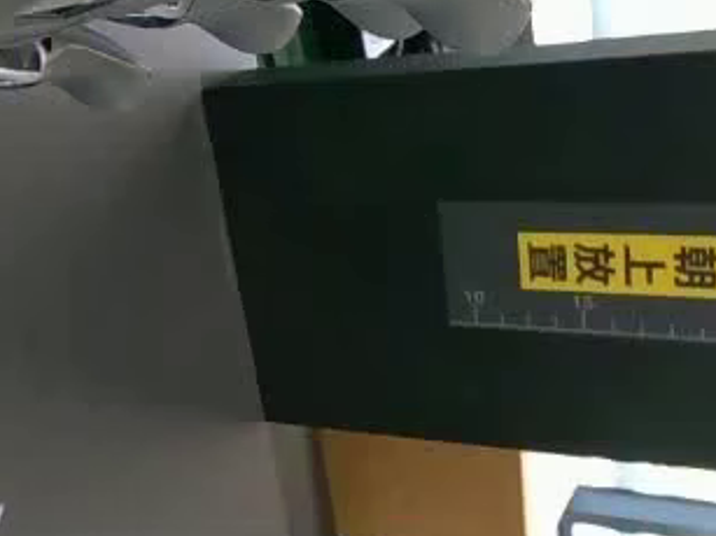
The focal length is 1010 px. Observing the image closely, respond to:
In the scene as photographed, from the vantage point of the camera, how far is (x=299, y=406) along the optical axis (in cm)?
40.5

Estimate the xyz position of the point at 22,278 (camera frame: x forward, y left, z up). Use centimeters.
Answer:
(28.6, 9.8, -0.3)

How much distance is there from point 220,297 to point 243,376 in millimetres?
37

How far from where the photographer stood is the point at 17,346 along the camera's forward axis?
0.926 feet

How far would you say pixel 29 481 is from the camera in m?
0.287

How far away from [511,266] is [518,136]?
4.4cm

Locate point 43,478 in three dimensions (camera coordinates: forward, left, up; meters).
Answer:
(0.293, 0.095, -0.063)

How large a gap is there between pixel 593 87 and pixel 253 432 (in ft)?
0.640

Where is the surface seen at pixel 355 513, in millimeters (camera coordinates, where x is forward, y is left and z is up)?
(505, 3, -123)

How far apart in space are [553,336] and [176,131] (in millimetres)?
150

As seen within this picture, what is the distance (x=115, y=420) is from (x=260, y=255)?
0.298 feet

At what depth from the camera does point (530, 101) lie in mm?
319

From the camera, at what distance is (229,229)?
388 millimetres

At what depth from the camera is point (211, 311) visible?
382 millimetres

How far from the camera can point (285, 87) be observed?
353mm

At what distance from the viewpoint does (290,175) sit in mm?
365

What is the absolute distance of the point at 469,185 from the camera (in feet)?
1.104
